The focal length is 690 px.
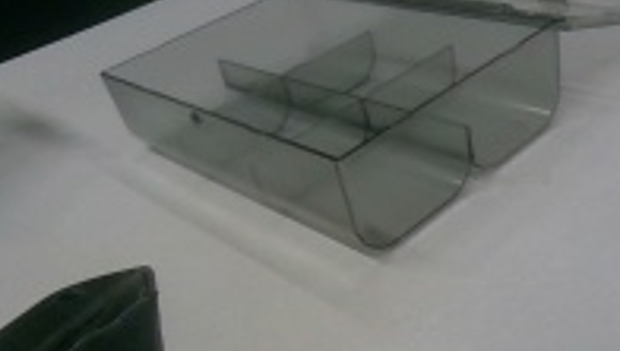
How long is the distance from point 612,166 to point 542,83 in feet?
0.150

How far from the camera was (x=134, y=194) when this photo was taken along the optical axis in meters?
0.345

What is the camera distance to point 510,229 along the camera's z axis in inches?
9.52

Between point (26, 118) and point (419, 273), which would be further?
point (26, 118)

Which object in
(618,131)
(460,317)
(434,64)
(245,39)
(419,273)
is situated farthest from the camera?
(245,39)

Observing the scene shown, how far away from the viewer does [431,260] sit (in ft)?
0.786

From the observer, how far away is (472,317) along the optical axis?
0.690 ft

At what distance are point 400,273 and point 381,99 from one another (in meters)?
0.097

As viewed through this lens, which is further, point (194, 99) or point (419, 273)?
point (194, 99)

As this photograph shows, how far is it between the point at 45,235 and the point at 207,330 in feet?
0.411

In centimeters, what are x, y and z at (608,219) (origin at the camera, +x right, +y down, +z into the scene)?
(10.6, 1.5, 23.1)

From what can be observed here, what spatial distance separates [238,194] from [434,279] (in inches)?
4.59

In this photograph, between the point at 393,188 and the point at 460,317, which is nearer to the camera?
the point at 460,317

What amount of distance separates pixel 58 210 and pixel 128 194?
34 millimetres

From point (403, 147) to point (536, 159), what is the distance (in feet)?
0.234

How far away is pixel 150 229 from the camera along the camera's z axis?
312 millimetres

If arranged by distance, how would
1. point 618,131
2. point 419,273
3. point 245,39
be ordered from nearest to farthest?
point 419,273 → point 618,131 → point 245,39

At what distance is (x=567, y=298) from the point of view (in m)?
0.204

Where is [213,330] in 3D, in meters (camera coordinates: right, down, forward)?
(-0.032, 0.054, 0.241)

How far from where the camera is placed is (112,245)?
0.310 metres

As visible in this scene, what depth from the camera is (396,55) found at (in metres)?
0.371

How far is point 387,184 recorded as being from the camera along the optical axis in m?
0.240

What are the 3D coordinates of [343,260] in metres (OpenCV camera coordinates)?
(0.013, 0.032, 0.254)
